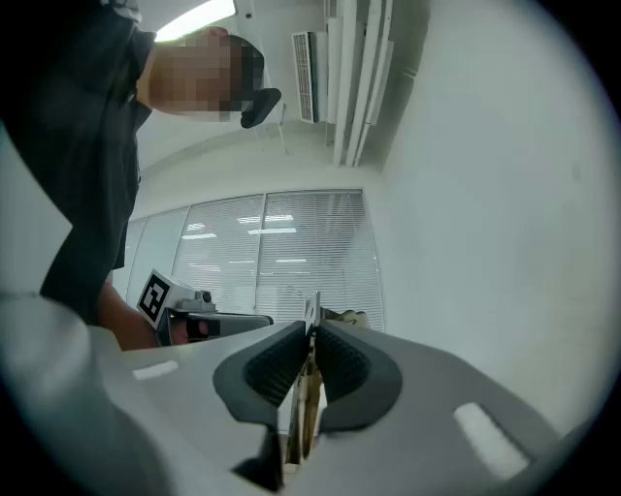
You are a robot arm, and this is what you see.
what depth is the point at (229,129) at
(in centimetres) 161.6 centimetres
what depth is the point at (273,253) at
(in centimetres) 131.7 centimetres
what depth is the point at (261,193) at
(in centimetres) 154.7 centimetres
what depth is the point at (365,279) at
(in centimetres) 120.6 centimetres
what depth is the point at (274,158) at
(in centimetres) 175.9 centimetres
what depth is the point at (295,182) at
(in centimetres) 158.4 centimetres
